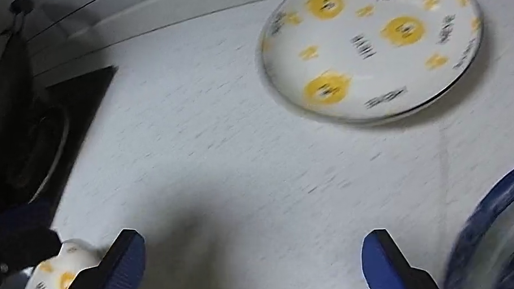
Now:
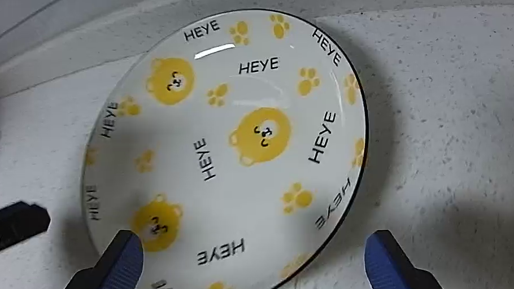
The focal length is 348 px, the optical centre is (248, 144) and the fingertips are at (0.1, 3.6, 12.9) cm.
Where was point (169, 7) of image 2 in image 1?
out of view
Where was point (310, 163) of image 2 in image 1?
[440, 43]
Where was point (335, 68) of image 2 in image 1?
out of view
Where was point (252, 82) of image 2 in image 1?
[390, 3]
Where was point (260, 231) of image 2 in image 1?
[414, 80]
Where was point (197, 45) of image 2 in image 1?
out of view
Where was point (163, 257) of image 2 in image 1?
[337, 107]
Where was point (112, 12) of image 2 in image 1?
out of view
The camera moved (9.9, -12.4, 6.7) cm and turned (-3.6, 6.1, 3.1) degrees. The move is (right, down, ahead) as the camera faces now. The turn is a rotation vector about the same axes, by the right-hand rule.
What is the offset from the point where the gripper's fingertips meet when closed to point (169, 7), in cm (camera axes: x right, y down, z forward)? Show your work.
Match in image 1: out of view, so can't triangulate
Depth ≈ 27.0 cm
Right of the camera ≈ -6.6 cm
Down from the camera ≈ -11.5 cm
Offset = (right, down, depth) - fingertips = (-6.6, -11.5, 27.0) - (0.1, 3.6, 12.9) = (-6.7, -15.1, 14.1) cm
If I closed now, would that point be between the fingertips? no
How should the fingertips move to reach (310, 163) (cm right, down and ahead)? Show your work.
Match in image 1: (440, 43)
Lens distortion: too large to triangulate
Depth ≈ 21.3 cm
Right of the camera = (x - centre x) * depth / focal length = (310 - 248) * 21.3 / 348 = 3.8 cm
Down from the camera = (y - centre y) * depth / focal length = (163 - 144) * 21.3 / 348 = 1.2 cm
Offset = (right, down, depth) - fingertips = (3.8, 1.2, 21.3) - (0.1, 3.6, 12.9) = (3.7, -2.4, 8.4) cm
If I closed now, would that point be between the fingertips? no
